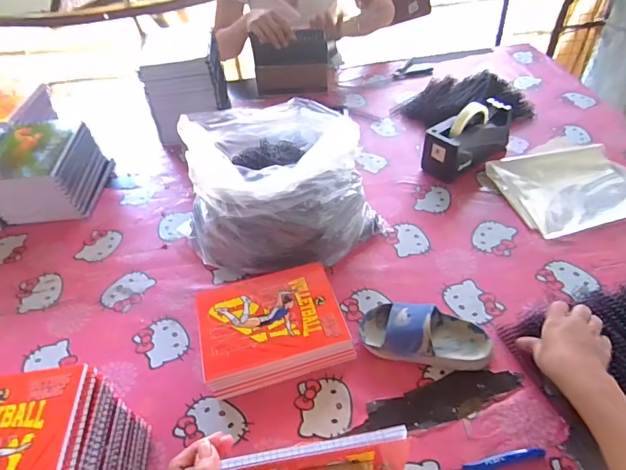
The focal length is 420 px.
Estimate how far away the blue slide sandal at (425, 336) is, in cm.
58.4
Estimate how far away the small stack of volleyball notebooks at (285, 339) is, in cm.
61.5
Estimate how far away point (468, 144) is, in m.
0.815
